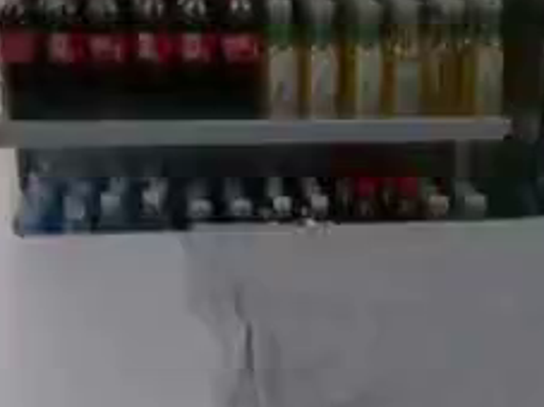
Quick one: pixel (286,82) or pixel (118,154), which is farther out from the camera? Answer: pixel (118,154)
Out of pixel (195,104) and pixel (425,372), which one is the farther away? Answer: pixel (195,104)
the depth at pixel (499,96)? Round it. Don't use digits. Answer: one hundred forty-one centimetres
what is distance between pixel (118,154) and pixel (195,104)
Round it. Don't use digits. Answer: twenty-seven centimetres
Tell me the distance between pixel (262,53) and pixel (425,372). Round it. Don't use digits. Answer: one hundred one centimetres
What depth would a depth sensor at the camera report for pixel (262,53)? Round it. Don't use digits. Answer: one hundred thirty-six centimetres
